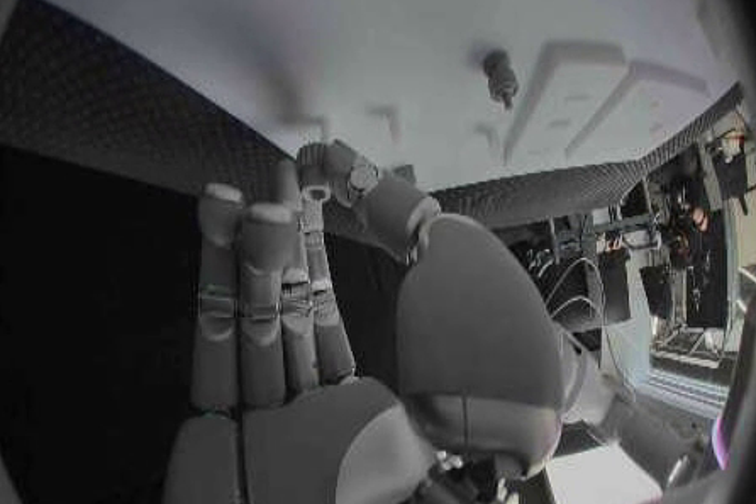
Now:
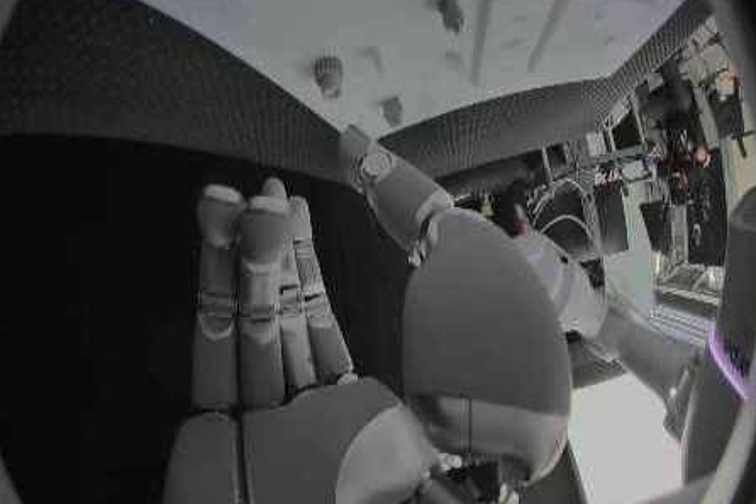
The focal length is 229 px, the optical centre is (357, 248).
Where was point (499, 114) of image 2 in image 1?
[518, 189]
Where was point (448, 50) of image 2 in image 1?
[480, 121]
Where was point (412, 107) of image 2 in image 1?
[425, 176]
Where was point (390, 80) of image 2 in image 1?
[406, 147]
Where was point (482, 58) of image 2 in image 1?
[520, 137]
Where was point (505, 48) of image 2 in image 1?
[549, 128]
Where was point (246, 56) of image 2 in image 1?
[220, 97]
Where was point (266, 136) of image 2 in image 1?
[254, 186]
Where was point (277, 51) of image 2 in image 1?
[260, 95]
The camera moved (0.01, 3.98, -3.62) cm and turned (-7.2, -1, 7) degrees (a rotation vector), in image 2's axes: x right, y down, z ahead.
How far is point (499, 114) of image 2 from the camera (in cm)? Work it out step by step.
Match in image 1: (518, 189)
Lens distortion: too large to triangulate
Estimated depth ≈ 29.5 cm
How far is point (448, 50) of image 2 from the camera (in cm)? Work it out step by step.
Match in image 1: (480, 121)
Lens distortion: too large to triangulate
Estimated depth ≈ 15.5 cm
